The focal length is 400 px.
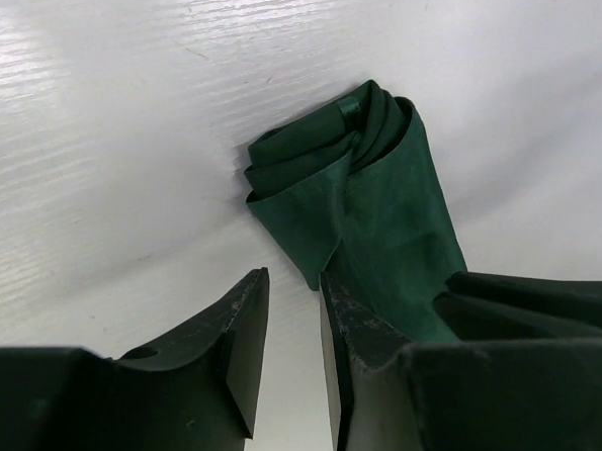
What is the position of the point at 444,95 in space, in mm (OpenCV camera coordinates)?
(78, -70, 213)

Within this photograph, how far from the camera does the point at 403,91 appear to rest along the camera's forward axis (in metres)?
0.201

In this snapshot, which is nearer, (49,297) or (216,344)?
(216,344)

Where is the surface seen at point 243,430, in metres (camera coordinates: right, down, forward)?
(-0.014, 0.051, 0.098)

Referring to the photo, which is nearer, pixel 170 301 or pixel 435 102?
pixel 170 301

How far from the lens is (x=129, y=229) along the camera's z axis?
0.169m

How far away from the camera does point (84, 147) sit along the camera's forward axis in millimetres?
152

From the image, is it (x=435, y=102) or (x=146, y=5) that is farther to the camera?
(x=435, y=102)

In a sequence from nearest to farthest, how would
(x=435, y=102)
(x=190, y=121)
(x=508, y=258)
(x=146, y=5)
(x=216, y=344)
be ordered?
(x=216, y=344) < (x=146, y=5) < (x=190, y=121) < (x=435, y=102) < (x=508, y=258)

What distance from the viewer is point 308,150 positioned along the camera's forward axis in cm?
18.1

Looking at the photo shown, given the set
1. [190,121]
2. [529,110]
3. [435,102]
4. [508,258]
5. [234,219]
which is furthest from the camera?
[508,258]

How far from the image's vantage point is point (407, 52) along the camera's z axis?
0.639ft

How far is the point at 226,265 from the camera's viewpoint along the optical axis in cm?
19.4

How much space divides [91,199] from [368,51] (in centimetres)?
13.8

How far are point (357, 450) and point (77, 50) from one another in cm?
15.3

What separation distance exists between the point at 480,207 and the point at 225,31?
18.8 cm

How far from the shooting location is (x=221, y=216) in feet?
0.604

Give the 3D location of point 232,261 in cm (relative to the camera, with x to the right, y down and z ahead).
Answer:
(-3.4, 1.8, 19.5)

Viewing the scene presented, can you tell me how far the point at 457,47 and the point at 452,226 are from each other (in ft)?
0.320

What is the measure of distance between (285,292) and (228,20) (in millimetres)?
132

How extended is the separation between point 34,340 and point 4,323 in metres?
0.014

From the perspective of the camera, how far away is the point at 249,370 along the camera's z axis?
0.106m

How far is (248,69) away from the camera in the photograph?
0.167 meters
